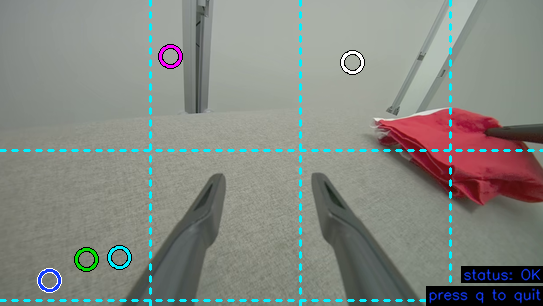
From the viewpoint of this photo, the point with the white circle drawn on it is 82.4cm away.
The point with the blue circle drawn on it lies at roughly 10.0cm from the camera.
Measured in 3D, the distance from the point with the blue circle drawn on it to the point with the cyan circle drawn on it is 3.2cm.
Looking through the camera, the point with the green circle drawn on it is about 11.3cm away.
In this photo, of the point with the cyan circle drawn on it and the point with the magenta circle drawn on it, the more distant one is the point with the magenta circle drawn on it.
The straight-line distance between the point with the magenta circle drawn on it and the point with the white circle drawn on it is 63.2cm.
